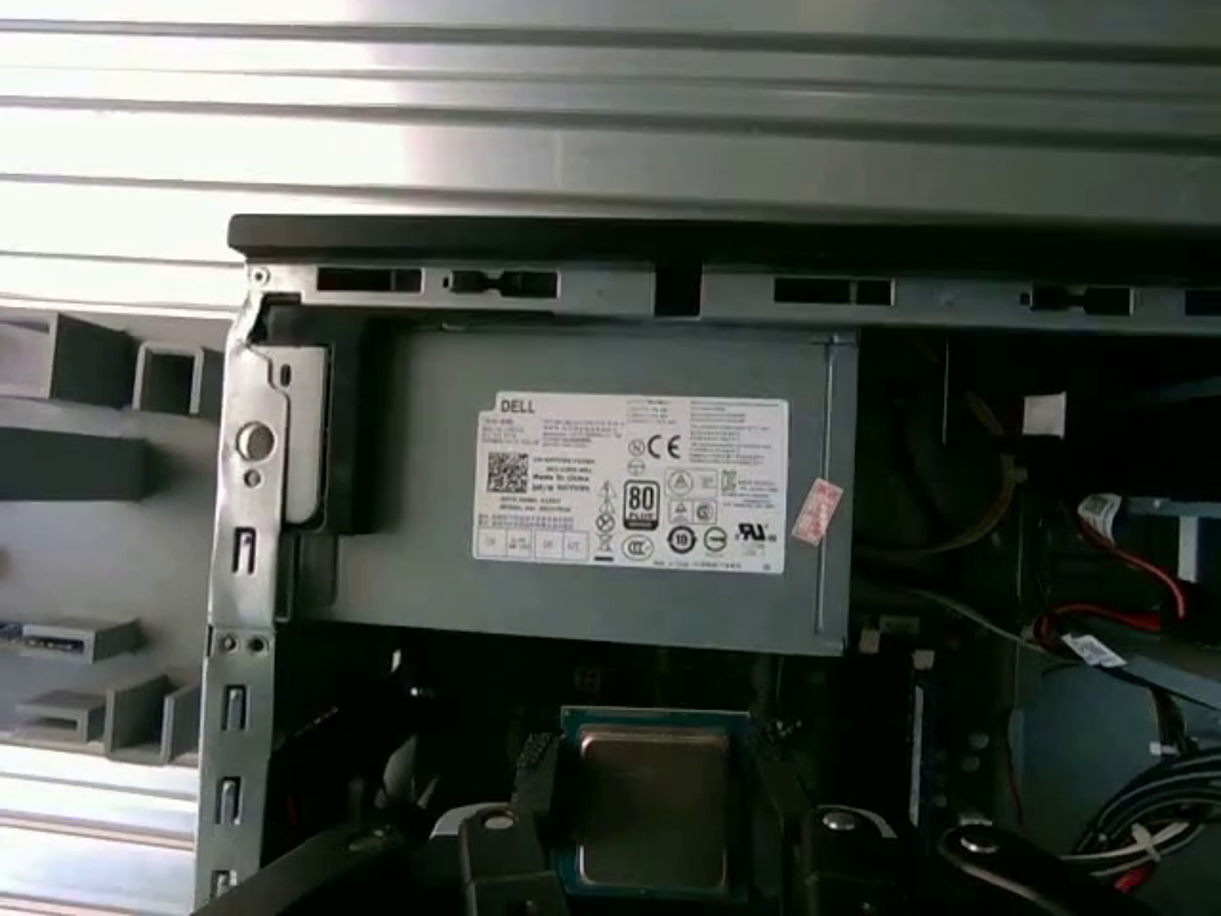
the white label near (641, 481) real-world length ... 7.7 centimetres
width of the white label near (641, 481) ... 4.2 centimetres
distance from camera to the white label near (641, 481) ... 18.8 centimetres
